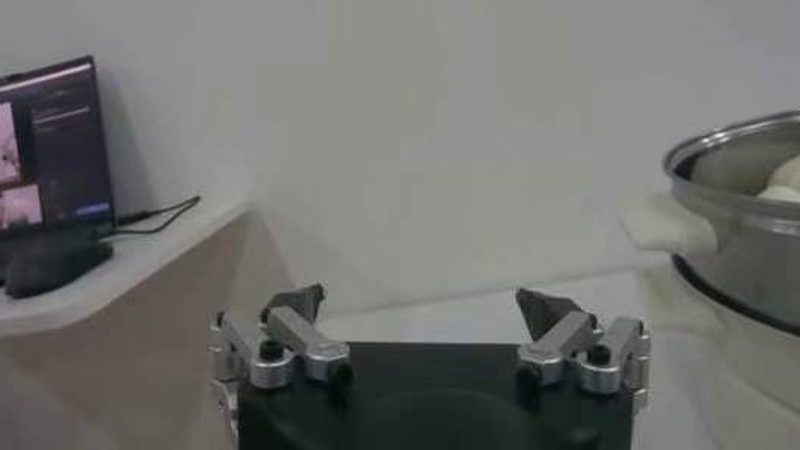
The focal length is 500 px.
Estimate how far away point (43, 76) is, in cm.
72.0
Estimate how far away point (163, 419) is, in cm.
84.0
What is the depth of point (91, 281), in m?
0.474
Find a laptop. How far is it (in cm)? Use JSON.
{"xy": [12, 159], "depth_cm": 72.9}
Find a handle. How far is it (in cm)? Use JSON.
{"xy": [663, 227], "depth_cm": 32.3}
